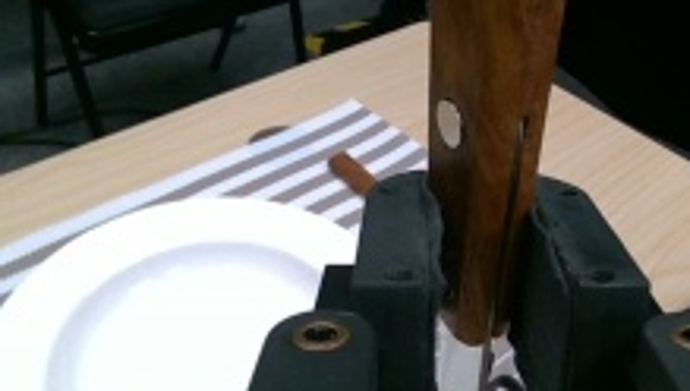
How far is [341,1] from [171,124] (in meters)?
1.60

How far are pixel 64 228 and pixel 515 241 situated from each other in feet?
1.36

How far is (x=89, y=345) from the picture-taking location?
0.37 metres

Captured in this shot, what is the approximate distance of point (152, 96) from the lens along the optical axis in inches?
64.92

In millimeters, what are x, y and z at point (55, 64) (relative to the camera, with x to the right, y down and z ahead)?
(-676, -308, 1686)

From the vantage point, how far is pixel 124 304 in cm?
38.8

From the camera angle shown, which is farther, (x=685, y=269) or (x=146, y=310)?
(x=685, y=269)

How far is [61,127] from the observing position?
1.59 m

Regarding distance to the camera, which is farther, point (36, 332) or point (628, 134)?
point (628, 134)

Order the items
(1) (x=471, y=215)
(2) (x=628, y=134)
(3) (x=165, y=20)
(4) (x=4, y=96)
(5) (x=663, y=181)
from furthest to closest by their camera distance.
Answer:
1. (4) (x=4, y=96)
2. (3) (x=165, y=20)
3. (2) (x=628, y=134)
4. (5) (x=663, y=181)
5. (1) (x=471, y=215)

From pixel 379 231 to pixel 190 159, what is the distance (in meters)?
0.44

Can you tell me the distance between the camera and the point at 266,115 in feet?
1.82

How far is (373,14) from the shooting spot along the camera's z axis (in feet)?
6.56

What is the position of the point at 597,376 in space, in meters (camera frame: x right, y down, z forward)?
(0.029, 0.021, 0.076)

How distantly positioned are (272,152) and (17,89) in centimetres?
139.9

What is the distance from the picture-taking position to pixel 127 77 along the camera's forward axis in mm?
1708

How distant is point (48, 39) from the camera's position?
1.79 metres

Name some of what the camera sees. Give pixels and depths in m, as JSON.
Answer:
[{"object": "wooden-handled utensil", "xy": [505, 11], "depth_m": 0.071}]
